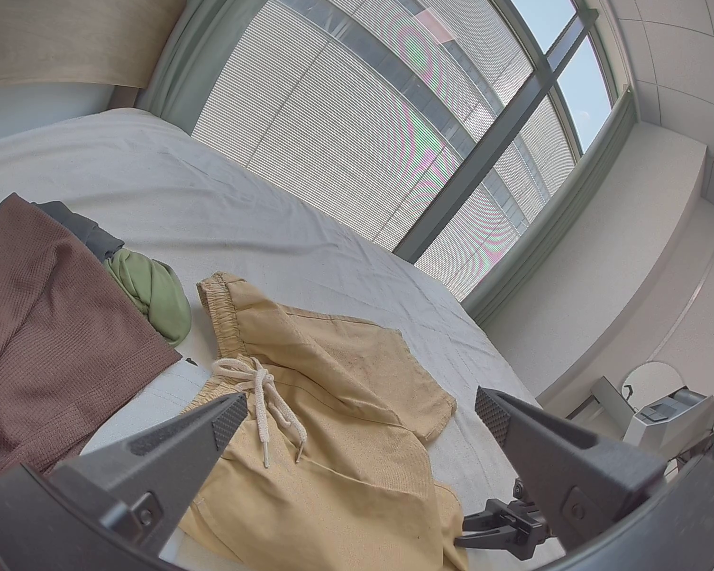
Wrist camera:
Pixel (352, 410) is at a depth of 0.262 m.
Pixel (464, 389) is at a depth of 0.588 m.
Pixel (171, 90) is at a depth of 0.623 m.
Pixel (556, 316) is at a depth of 1.597 m.
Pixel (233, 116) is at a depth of 0.852 m.
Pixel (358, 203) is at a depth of 1.306 m.
